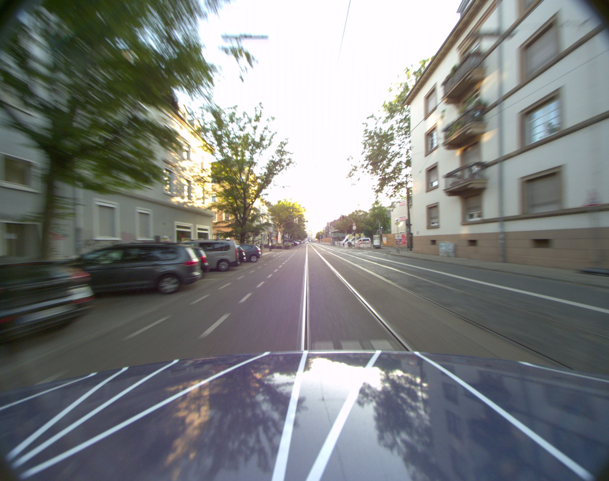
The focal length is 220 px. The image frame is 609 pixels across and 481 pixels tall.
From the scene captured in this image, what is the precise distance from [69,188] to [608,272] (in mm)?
16692

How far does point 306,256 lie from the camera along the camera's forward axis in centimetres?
2284

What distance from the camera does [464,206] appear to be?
14.3m

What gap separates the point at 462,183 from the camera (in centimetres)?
1332

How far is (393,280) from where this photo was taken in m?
8.68

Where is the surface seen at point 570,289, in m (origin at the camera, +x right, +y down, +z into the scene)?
(8.11, 1.51, 6.51)

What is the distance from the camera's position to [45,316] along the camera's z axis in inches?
132

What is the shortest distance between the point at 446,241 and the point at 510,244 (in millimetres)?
5132

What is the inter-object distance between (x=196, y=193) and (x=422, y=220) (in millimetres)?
21410

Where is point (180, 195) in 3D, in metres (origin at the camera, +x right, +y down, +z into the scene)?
(-10.44, -3.79, 18.24)

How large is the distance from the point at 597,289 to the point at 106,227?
2015cm

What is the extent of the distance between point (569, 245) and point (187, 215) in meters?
23.7

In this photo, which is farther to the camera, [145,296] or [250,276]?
[250,276]

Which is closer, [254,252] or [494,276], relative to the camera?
[494,276]

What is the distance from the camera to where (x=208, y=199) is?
23.4 meters

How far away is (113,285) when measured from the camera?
20.5 feet

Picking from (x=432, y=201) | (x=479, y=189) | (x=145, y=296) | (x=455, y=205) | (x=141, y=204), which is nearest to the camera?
(x=145, y=296)

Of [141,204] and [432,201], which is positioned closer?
[141,204]

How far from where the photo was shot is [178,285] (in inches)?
275

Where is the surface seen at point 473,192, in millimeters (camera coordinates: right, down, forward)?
(10556, -2963, 13462)

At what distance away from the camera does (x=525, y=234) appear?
1025cm

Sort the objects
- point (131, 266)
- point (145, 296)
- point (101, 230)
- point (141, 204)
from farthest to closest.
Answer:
point (141, 204)
point (101, 230)
point (145, 296)
point (131, 266)

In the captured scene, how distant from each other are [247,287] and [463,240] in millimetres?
14357
